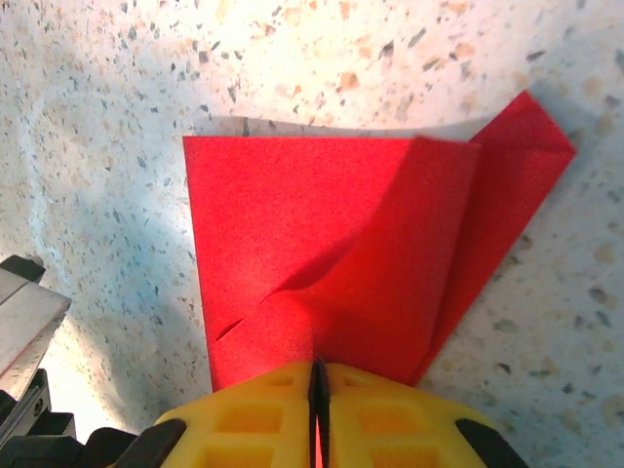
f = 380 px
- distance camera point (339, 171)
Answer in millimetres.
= 75
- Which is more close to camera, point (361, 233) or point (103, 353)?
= point (361, 233)
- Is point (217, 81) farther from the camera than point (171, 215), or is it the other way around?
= point (171, 215)
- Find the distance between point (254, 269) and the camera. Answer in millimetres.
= 95
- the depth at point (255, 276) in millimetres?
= 95
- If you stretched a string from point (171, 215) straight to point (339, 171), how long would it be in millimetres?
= 62
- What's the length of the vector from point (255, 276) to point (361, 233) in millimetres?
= 33
